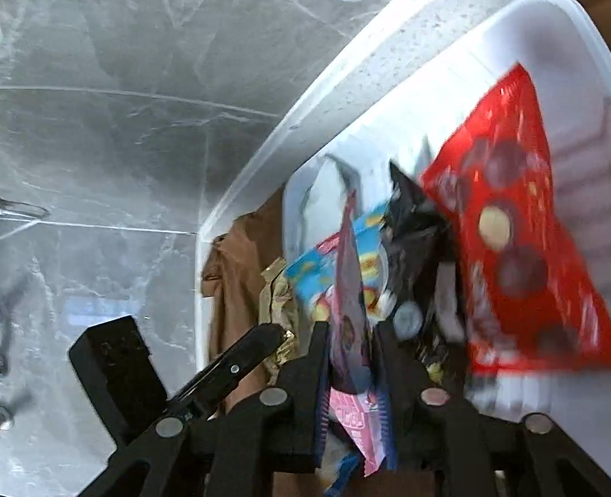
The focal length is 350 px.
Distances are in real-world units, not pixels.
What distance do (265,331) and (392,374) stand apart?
15.1 centimetres

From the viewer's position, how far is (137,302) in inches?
24.13

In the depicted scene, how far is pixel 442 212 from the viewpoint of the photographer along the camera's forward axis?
0.154 meters

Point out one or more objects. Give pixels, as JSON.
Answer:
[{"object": "flat packet", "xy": [348, 304]}]

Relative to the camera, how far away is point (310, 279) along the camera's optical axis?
21.4cm

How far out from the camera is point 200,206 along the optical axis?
493mm

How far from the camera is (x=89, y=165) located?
0.321m

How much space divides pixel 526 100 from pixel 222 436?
0.437 ft

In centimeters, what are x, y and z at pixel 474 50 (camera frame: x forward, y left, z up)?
(13.4, -8.2, 10.0)

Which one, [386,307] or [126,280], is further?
[126,280]

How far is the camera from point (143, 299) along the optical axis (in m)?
0.619

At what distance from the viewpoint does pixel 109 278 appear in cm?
59.3

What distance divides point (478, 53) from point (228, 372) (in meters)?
0.239

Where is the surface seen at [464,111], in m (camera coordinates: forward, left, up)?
(0.168, -0.090, 0.079)

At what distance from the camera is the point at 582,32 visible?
2.96 inches

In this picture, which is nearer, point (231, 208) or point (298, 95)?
point (298, 95)

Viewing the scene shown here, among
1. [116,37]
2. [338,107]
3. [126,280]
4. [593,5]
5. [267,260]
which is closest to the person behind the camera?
[593,5]

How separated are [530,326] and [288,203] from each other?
0.817ft
